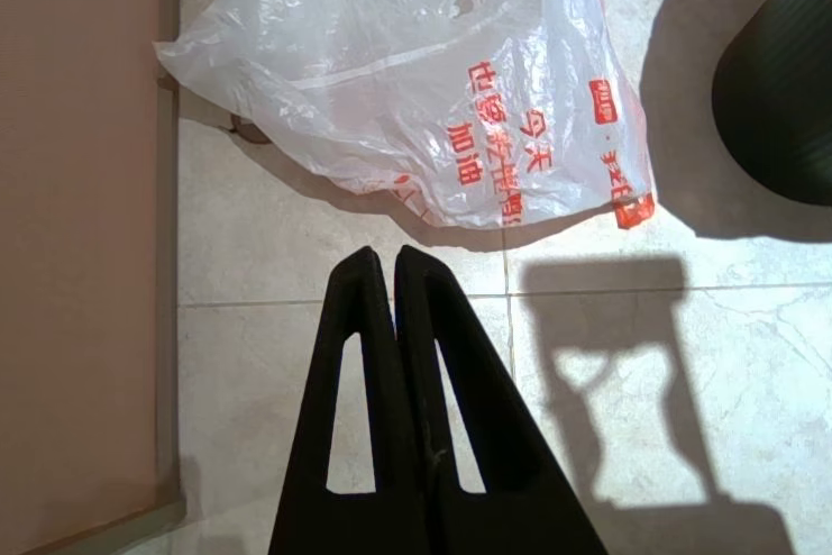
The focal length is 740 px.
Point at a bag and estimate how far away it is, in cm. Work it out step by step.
Position in the image: (399, 35)
Edges: (161, 59), (615, 59)
Span in the image = 615 − 161 = 454 px
Real span ≈ 37.7 cm
Distance from the camera = focal length × real span ÷ span in the image = 740 × 37.7 ÷ 454 = 61.4 cm
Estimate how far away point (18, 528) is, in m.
0.40
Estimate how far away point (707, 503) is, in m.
0.63
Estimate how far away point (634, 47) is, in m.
0.71
